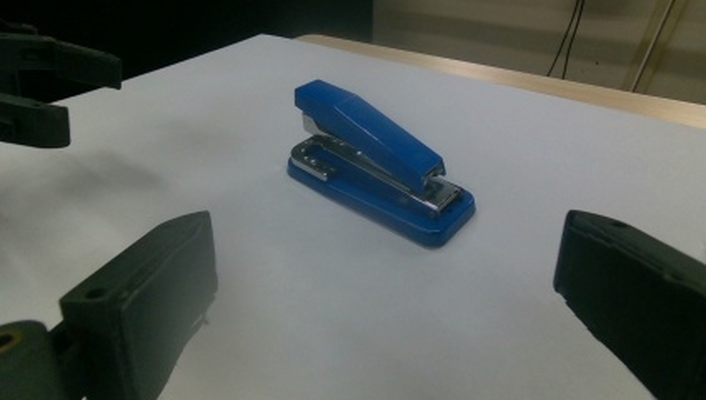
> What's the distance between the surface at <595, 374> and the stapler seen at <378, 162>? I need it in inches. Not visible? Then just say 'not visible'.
Approximately 5.6 inches
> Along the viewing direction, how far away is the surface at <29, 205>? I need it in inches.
Approximately 10.4 inches
